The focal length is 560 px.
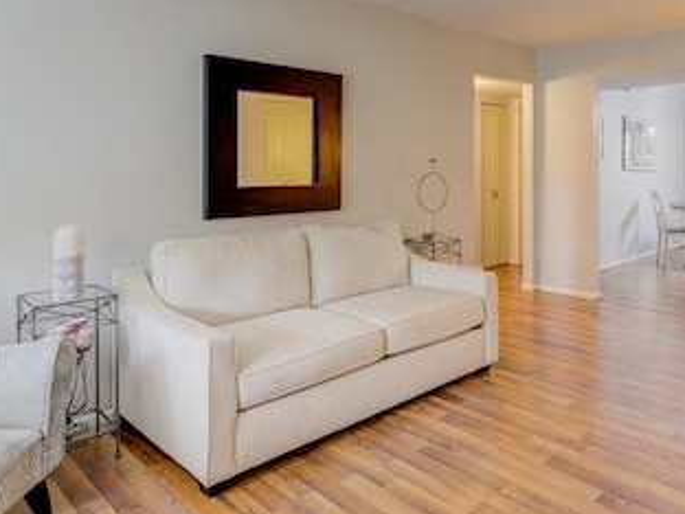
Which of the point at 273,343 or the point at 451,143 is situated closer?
the point at 273,343

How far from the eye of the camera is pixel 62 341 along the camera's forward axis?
2.25 m

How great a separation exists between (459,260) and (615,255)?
3.36m

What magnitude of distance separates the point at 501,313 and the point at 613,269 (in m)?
2.65

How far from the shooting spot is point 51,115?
281cm

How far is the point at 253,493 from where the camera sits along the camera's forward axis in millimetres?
2409

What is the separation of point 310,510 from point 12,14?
8.03 ft

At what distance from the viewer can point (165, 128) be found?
3.13 metres

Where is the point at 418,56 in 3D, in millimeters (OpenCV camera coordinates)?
(603, -1567, 4114)

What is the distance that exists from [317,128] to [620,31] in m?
2.83

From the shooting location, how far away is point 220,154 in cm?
327

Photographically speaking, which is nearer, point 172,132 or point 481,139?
point 172,132

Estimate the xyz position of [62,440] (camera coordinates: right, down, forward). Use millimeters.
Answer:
(-931, 609, 2267)

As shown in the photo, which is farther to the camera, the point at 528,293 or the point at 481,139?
the point at 481,139

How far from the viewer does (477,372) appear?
341 cm

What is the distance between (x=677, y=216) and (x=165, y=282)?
7.58 m

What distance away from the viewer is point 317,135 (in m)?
3.61

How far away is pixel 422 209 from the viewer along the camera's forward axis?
4336 millimetres

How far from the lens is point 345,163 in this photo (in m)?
3.83

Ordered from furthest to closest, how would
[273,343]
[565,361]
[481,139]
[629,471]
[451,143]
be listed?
[481,139] > [451,143] > [565,361] > [273,343] > [629,471]

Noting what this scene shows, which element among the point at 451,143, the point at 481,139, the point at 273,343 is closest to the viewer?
the point at 273,343

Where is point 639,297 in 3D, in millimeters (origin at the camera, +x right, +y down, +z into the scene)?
(2886, 394, 5022)

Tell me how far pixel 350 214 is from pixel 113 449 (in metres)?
1.87
